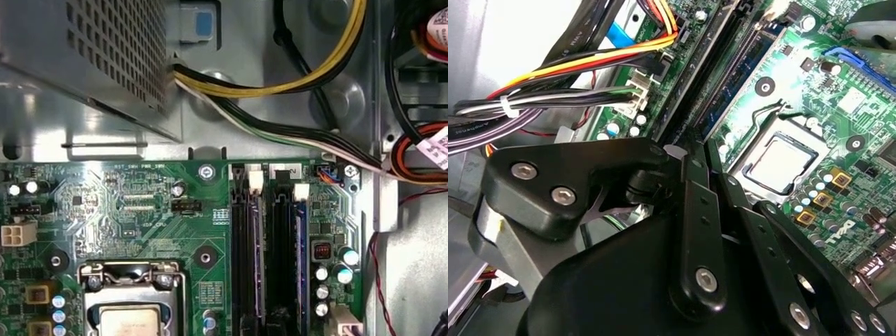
Find the depth of the spot at (363, 65). Report lengths in inches. Number only. 7.5
Which of these is closer to the viewer: the spot at (138, 36) or the spot at (384, 228)? spot at (138, 36)
Say the depth of the green motherboard located at (136, 208). Report lengths in inches. Number only. 7.2
For the log: distance between the processor socket located at (130, 334) and the green motherboard located at (136, 208), in inches? Number only. 2.5
Which is at less depth: the spot at (94, 9) or the processor socket located at (130, 334)? spot at (94, 9)
Tell me the distance between the camera and the spot at (430, 138). Report lengths in inches. Number only. 4.6
I want to know how far the spot at (300, 46) is from the camera. Report lengths in inches. Number only. 7.6
How far from the camera would you say the spot at (379, 84) is, in inches? Number only. 7.4
